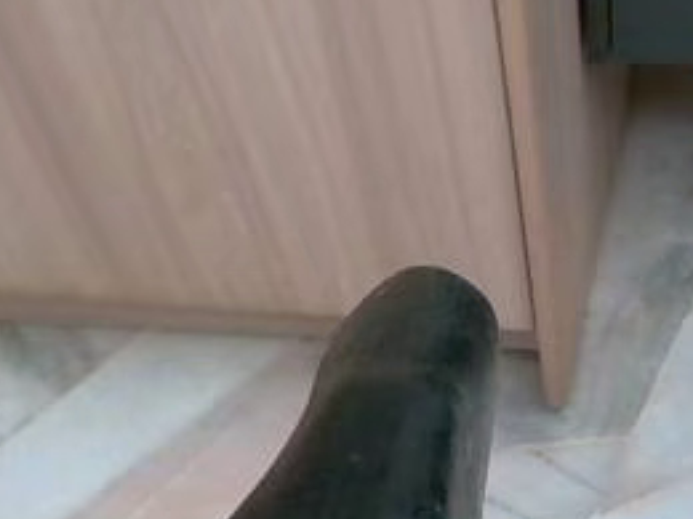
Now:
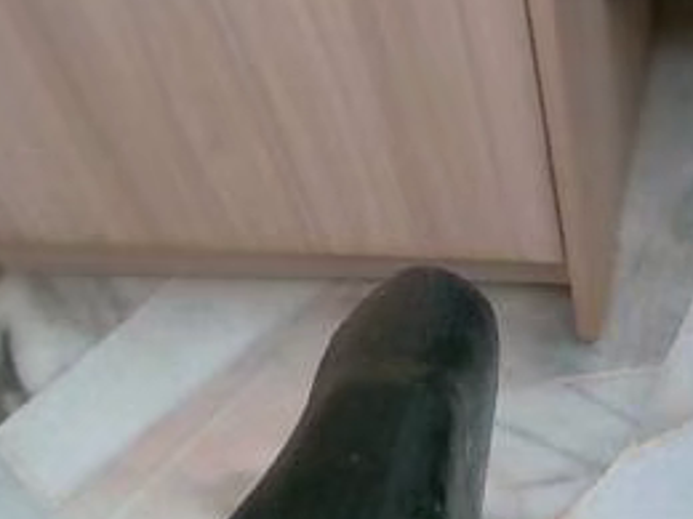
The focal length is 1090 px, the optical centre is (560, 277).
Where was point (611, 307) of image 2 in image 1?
[580, 374]
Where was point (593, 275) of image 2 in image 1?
[562, 341]
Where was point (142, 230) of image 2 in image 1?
[114, 283]
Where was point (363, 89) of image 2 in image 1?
[342, 155]
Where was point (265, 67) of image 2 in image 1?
[245, 130]
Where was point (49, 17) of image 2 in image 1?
[33, 73]
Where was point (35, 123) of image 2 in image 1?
[13, 175]
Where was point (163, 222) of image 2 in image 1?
[136, 276]
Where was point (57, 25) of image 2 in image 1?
[40, 81]
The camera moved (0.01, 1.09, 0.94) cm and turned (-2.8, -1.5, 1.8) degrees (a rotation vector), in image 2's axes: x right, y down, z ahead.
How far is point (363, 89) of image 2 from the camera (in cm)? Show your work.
Same point in image 1: (342, 155)
Lens distortion: small
Without the rotation = (342, 155) rotated by (2.8, 1.5, -1.8) degrees = (366, 108)
Shift in y = 108 − 89 = 19 px
Pixels from centre = 108 − 277 = -169 px
Depth = (focal length × move down − pixels from centre × move ahead) / shift = (1090 × 1.09 − (-169) × 0.94) / 19 = (1188.1 − (-158.86)) / 19 = 1346.96 / 19 = 70.9 cm
